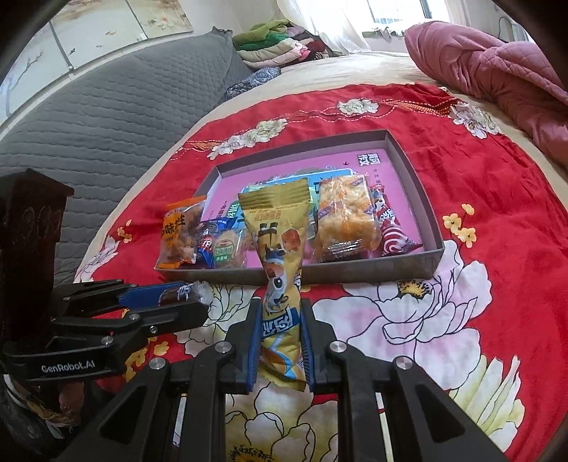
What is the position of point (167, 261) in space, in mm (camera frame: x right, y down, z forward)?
(-134, 15, 231)

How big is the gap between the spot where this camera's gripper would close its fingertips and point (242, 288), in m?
0.09

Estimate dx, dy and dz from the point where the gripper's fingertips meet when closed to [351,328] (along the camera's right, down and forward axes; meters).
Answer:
(0.053, 0.026, 0.026)

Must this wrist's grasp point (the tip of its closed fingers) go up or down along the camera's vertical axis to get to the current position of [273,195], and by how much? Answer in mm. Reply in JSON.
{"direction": "up", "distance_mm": 61}

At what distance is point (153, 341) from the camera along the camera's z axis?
203 mm

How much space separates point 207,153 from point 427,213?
508 mm

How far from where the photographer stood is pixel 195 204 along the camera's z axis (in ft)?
0.74

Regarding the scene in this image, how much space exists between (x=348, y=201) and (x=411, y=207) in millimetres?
86

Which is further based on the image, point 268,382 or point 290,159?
point 290,159

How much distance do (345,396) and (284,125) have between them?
0.49 metres

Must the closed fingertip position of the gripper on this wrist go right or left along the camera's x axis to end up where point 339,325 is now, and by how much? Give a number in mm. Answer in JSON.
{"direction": "right", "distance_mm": 45}

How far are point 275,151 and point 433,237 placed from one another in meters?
0.27

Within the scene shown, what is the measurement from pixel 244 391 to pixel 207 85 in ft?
4.57

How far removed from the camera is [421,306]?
141 mm

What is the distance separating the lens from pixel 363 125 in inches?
13.17

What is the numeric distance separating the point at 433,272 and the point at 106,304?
270mm

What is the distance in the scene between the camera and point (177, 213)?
0.22 metres

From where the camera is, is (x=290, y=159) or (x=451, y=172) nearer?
(x=451, y=172)

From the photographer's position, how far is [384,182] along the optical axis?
23.6 centimetres

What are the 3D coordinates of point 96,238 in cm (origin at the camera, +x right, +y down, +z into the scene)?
(-54.8, -3.0, 47.2)

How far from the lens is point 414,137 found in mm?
269

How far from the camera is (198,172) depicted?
0.43 m

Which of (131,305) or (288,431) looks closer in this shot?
(288,431)

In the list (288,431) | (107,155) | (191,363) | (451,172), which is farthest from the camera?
(107,155)

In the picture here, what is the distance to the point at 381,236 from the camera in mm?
163

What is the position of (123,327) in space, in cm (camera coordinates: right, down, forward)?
(-8.4, 4.2, 8.7)

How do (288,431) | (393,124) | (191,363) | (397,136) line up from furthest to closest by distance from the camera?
(393,124)
(397,136)
(288,431)
(191,363)
